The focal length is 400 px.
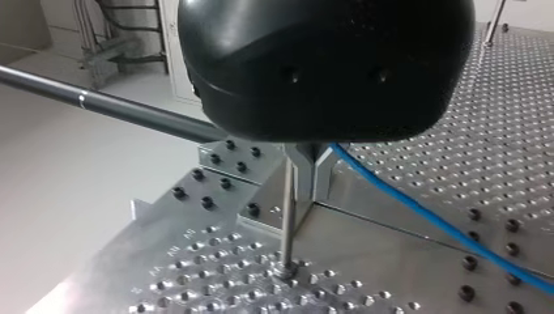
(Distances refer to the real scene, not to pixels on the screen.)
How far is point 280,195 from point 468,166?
20.2cm

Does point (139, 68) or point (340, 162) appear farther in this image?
point (139, 68)

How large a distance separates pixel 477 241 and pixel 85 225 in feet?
4.282

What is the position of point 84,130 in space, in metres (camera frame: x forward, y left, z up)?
(1.798, 0.883, 0.161)

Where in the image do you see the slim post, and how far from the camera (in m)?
[285,216], 0.258 m

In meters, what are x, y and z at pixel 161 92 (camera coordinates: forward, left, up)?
(2.079, 0.621, 0.385)

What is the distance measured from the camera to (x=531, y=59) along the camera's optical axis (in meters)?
0.680

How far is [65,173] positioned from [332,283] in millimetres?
1536

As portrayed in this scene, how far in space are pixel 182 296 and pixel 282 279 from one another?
0.229 feet

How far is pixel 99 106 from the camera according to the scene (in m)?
0.559

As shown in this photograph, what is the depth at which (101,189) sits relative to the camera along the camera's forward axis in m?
1.483

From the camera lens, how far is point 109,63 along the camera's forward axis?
2.154 meters

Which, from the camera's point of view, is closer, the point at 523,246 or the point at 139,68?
the point at 523,246

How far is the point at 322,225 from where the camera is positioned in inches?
12.98

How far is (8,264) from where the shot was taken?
117.7cm

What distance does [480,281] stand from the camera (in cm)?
28.8

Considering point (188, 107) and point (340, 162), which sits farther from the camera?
point (188, 107)

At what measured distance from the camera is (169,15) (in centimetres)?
176.0
